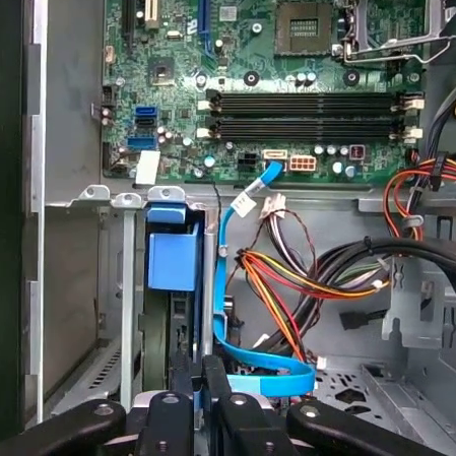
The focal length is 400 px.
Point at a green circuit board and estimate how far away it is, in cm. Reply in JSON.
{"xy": [160, 72], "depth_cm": 32.7}
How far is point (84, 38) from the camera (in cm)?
30.1
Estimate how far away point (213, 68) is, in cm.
32.1
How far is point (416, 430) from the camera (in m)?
0.241
